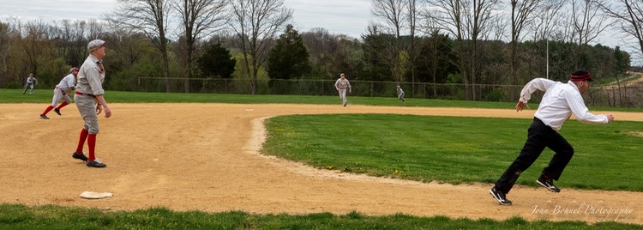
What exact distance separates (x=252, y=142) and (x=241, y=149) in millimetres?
1241

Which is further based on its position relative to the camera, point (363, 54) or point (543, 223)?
point (363, 54)

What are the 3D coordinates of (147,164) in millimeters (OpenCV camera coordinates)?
(-2964, 838, 10359)

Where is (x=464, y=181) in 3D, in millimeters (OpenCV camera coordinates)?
(2188, 1018, 9344)

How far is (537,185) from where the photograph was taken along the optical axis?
9102mm

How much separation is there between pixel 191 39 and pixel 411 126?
45.1 m

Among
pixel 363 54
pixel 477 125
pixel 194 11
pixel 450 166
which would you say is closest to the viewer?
pixel 450 166

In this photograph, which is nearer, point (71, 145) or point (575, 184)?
point (575, 184)

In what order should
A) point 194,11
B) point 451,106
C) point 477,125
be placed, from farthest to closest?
point 194,11
point 451,106
point 477,125

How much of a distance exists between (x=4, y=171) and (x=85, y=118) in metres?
1.39

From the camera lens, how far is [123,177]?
9039 mm

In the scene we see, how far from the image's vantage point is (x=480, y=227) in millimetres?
6180

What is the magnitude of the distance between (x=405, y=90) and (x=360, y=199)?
51.5 m

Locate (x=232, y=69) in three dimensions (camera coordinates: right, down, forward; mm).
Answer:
(-9560, -4849, 65688)

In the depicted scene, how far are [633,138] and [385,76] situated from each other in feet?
164

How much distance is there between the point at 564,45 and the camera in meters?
61.4

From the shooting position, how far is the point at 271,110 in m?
26.8

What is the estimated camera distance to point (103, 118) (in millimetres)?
18422

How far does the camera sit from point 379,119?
75.1 ft

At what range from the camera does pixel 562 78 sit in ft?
205

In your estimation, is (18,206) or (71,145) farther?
(71,145)

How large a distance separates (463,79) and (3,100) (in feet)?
146

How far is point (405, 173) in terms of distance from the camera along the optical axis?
9.84 metres
